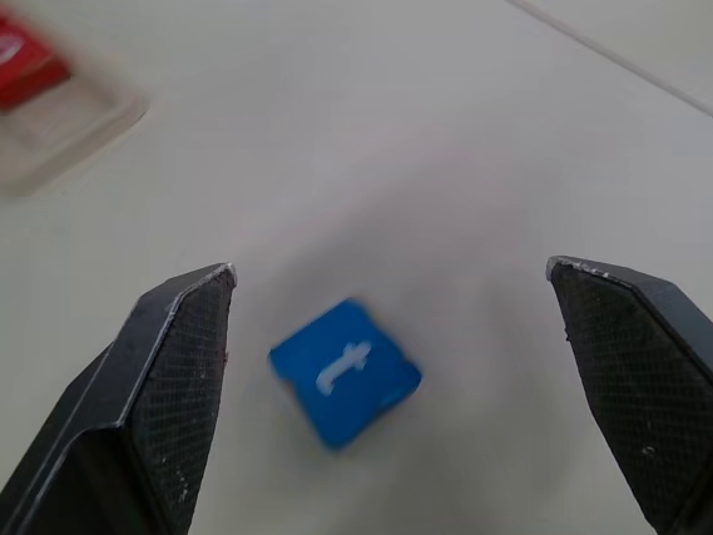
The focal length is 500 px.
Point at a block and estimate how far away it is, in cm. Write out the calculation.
Location: (346, 370)
Endpoints: (312, 322), (377, 415)
Apparent size = sqrt((377 - 312)^2 + (415 - 322)^2) = 113 px
True size ≈ 3.1 cm
Depth = focal length * true size / apparent size = 500 * 3.1 / 113 = 13.7 cm
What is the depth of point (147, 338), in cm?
6.7
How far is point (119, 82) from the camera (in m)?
0.20
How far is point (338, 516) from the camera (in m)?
0.11
